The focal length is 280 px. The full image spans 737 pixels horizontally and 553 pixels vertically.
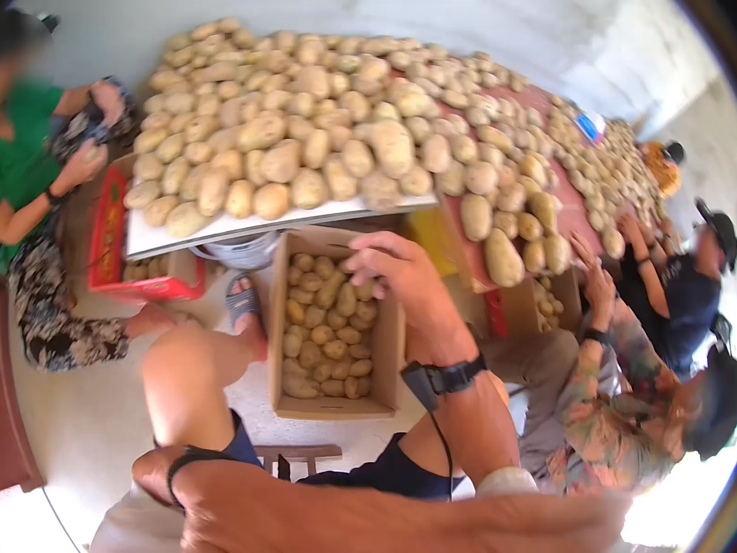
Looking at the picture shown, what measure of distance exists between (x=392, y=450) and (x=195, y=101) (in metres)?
0.786

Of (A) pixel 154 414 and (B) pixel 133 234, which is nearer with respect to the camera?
(A) pixel 154 414

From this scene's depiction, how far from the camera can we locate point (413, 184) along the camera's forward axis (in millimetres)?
476

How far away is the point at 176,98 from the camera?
40.3cm

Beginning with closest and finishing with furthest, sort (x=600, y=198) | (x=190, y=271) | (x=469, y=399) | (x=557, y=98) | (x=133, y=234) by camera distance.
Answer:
(x=469, y=399) < (x=133, y=234) < (x=190, y=271) < (x=600, y=198) < (x=557, y=98)

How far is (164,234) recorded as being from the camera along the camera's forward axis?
0.362 m

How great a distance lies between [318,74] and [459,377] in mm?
558

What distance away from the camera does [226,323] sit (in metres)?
0.711

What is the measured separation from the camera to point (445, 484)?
0.342 meters

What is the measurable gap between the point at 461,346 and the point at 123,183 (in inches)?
36.01

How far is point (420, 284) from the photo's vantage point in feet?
1.040

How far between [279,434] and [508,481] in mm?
650

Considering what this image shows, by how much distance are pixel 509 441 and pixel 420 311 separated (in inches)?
8.50

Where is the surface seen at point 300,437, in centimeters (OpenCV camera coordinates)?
(-19.0, 46.8, 71.0)

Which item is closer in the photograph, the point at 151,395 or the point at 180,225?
the point at 151,395

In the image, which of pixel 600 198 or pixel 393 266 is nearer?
pixel 393 266

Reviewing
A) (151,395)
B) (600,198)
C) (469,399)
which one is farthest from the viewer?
(600,198)

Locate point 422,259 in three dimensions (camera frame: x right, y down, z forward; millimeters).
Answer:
(64, -20, 331)

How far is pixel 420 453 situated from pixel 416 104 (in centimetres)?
62.9

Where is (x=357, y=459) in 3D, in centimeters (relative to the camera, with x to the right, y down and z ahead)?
(-2.2, 56.6, 74.6)

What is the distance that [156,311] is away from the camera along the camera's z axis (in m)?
0.623

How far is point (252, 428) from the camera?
0.670 meters

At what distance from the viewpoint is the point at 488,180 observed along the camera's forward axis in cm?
47.7
